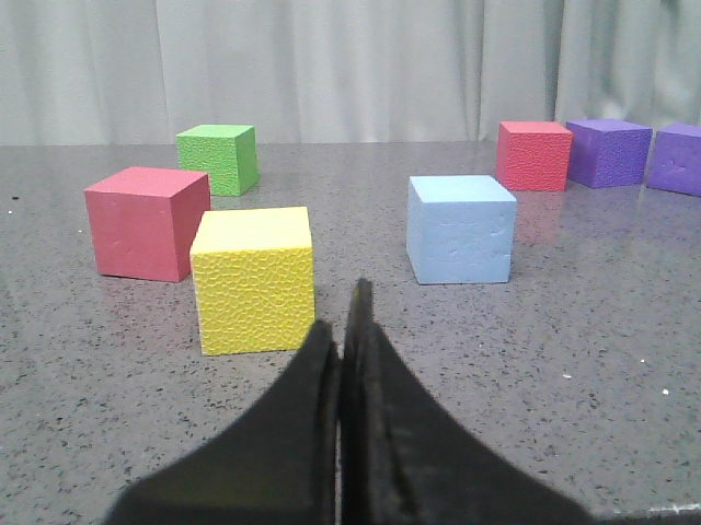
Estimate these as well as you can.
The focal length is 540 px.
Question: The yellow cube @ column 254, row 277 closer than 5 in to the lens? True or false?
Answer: false

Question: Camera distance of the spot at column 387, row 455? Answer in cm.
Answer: Around 7.0 cm.

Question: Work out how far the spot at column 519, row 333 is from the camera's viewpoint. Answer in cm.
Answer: Close to 30.3 cm.

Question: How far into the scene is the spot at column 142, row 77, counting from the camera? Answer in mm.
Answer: It's roughly 738 mm from the lens.

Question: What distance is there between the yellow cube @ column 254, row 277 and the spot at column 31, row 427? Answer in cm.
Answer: About 11.5 cm apart.

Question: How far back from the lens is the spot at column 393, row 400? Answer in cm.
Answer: I'd estimate 8.4 cm.

